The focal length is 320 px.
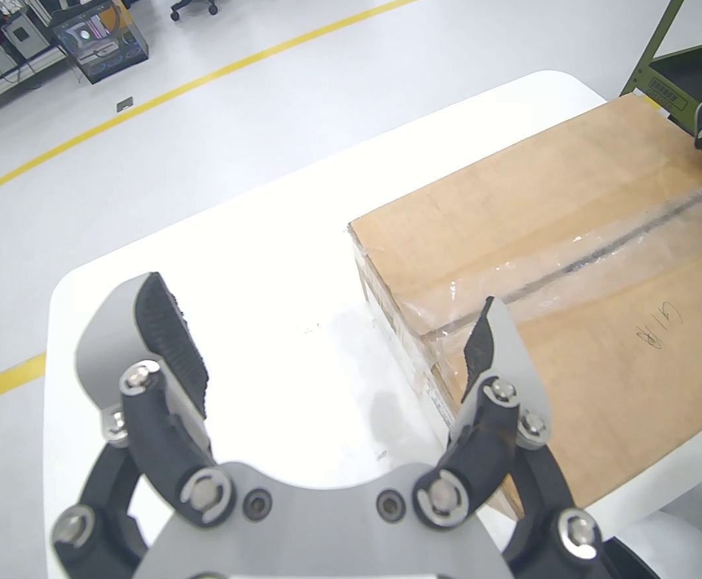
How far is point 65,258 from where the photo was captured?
129.8cm

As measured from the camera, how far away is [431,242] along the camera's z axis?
254 mm

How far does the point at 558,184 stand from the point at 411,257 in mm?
139

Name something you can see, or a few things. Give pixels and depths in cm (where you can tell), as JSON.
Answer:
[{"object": "handwritten scribble", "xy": [653, 327], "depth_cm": 20.6}, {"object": "green cart", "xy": [693, 68]}, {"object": "white bench", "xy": [261, 250], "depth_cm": 47.0}, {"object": "cardboard box", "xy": [607, 381], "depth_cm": 19.6}]

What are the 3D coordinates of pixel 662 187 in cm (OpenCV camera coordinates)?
(25.0, -8.1, 24.8)

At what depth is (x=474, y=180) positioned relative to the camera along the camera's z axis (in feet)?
0.902

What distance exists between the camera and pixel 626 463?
178 millimetres

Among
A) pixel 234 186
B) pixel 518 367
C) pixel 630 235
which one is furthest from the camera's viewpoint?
pixel 234 186

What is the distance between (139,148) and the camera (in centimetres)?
157.3

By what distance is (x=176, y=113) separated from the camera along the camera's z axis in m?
1.667

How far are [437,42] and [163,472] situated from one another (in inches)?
84.48

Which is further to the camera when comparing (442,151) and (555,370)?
(442,151)

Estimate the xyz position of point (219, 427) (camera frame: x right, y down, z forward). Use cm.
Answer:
(-16.0, 16.9, 36.9)

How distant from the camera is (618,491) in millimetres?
306

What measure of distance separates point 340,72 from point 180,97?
961mm

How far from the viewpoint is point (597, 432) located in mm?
186

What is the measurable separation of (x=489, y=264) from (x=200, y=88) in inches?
85.01

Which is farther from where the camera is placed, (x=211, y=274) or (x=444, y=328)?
(x=211, y=274)
